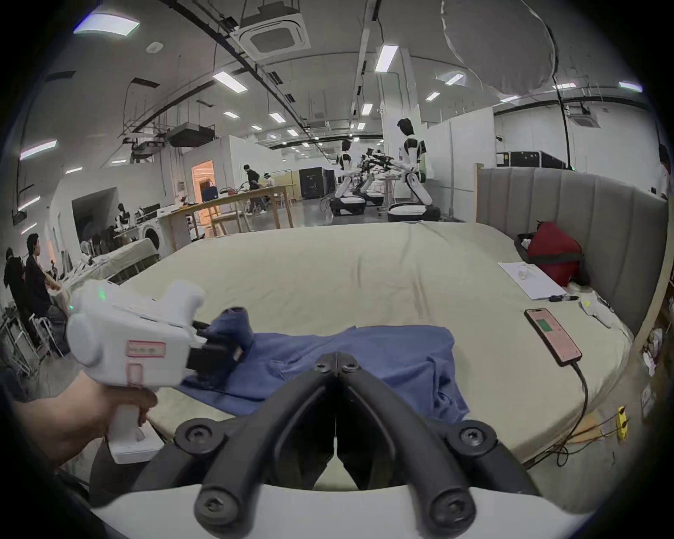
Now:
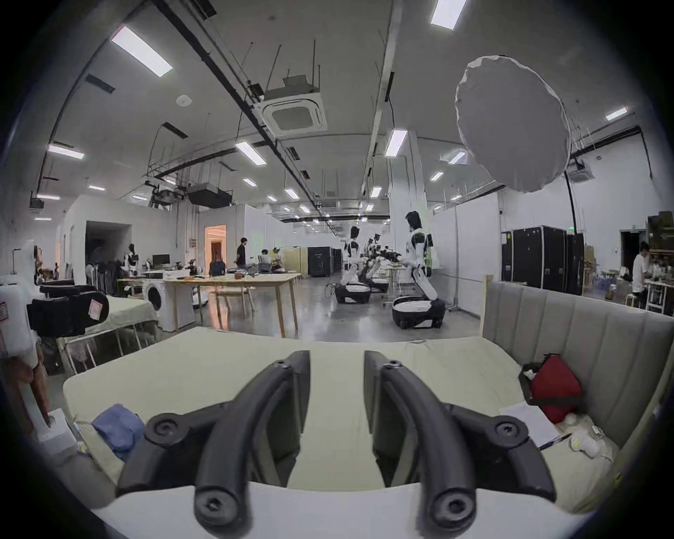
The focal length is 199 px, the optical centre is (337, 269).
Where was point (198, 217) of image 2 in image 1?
[183, 159]
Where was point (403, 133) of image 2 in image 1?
[394, 48]
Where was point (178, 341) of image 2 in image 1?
[180, 253]
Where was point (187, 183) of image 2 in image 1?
[166, 129]
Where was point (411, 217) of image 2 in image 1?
[403, 124]
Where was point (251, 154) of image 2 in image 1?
[230, 83]
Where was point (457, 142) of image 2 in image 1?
[454, 63]
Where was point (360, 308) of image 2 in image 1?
[356, 219]
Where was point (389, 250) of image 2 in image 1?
[381, 154]
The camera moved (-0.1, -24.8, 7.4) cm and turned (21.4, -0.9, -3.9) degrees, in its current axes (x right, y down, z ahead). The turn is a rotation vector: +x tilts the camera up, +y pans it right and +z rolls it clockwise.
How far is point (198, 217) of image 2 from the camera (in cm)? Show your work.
In image 1: (183, 159)
Lens distortion: too large to triangulate
Depth by eye ≈ 678.2 cm
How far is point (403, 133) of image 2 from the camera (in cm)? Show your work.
In image 1: (394, 48)
Lens distortion: too large to triangulate
Depth by eye ≈ 319.3 cm
